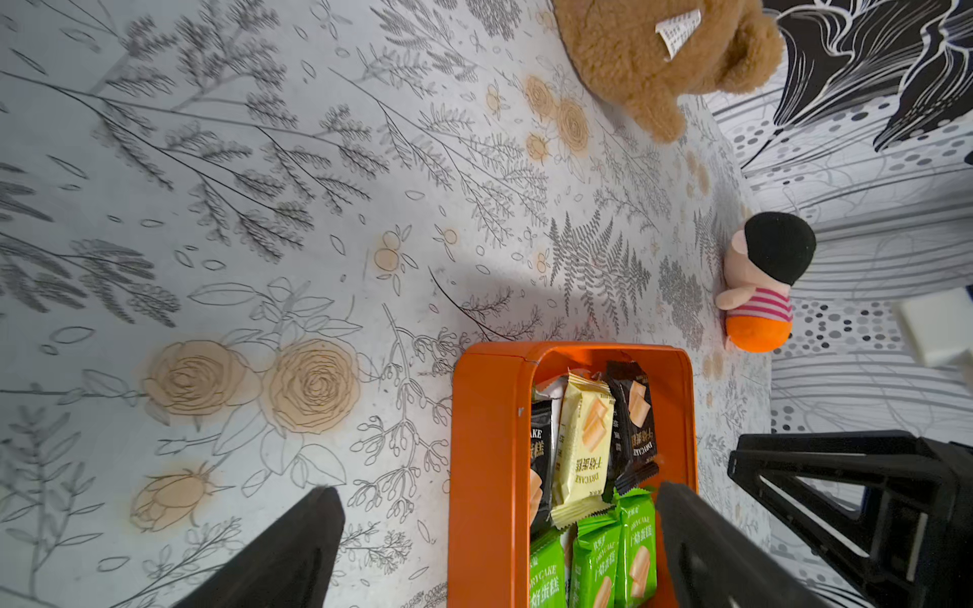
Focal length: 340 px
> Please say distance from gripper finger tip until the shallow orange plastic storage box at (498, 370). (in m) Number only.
0.078
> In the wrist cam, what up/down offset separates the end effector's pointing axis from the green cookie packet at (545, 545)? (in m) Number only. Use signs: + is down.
0.116
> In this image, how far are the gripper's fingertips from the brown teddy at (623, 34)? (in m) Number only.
0.297
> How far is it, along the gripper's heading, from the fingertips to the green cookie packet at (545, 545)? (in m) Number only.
0.055
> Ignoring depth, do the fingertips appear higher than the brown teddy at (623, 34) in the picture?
no
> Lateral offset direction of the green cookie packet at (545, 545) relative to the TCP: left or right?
right
